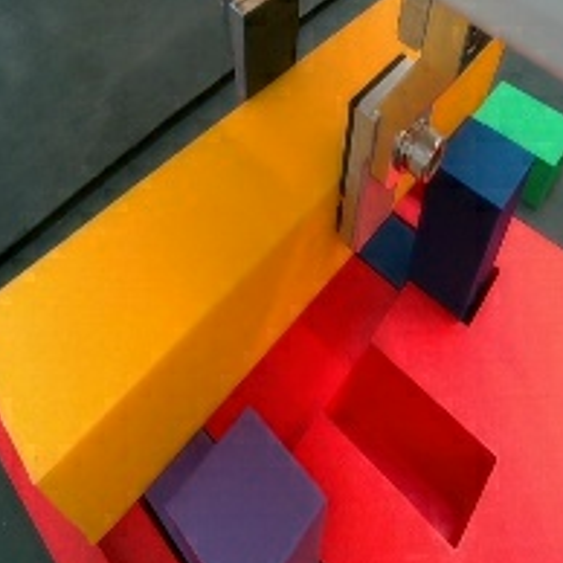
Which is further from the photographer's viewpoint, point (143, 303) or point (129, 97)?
point (129, 97)

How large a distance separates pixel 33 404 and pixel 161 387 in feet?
0.08

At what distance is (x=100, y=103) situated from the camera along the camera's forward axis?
33.0cm

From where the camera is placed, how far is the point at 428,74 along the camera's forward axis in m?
0.11

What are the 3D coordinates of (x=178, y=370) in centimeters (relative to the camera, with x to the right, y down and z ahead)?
(-2.3, 1.5, 10.3)

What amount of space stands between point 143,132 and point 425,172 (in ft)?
0.94

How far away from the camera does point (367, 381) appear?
0.22 m

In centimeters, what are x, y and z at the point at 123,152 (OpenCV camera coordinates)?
(-12.0, -7.3, 34.1)

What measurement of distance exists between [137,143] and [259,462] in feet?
0.93

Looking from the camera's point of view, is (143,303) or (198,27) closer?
(143,303)

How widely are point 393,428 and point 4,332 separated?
173mm

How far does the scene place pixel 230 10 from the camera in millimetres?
124

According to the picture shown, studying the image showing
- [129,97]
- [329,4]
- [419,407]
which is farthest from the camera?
[329,4]

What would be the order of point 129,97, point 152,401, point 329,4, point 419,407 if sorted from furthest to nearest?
point 329,4 > point 129,97 > point 419,407 > point 152,401

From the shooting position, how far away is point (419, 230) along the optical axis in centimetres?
20.1

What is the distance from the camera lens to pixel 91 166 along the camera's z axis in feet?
1.07

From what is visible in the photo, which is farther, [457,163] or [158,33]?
[158,33]

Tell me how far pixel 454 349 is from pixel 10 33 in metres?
0.31

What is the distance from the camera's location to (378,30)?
161 mm

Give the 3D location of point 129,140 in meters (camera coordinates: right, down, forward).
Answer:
(-0.116, -0.080, 0.342)

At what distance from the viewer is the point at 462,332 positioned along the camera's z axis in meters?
0.20

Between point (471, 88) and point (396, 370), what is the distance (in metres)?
0.09

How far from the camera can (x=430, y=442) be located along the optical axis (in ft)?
0.67
